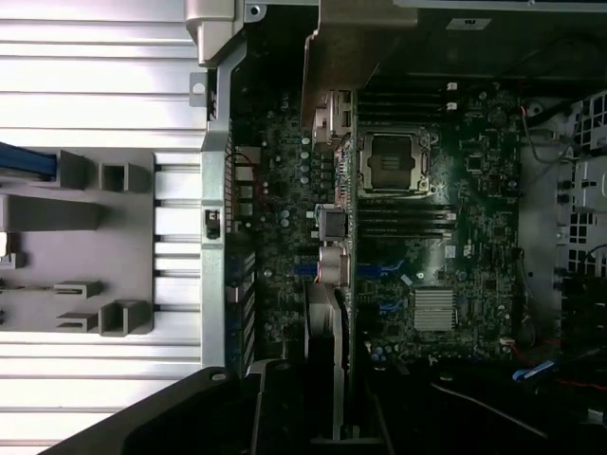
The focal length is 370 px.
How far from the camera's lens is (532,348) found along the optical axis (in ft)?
1.33

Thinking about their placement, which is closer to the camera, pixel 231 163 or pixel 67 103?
pixel 231 163

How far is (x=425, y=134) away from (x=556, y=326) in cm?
26.0

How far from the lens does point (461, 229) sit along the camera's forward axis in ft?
1.32

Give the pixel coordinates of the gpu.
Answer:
[328, 303]

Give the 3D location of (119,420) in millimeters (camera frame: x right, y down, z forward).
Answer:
(-40, 41, 80)

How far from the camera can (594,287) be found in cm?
33.4

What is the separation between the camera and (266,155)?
0.40 meters

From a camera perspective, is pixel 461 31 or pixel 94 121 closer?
pixel 461 31

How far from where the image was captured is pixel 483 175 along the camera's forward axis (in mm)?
401

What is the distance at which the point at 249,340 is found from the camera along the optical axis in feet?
1.17

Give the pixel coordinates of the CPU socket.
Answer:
[391, 161]

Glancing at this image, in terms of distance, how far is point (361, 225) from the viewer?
40.0cm

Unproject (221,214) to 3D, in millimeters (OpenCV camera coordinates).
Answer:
(-55, -12, 253)

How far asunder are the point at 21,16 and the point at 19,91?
0.08m

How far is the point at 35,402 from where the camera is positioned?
16.79 inches

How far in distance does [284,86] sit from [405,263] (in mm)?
229

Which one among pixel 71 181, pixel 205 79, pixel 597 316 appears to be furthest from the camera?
pixel 71 181

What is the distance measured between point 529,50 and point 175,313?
1.442ft
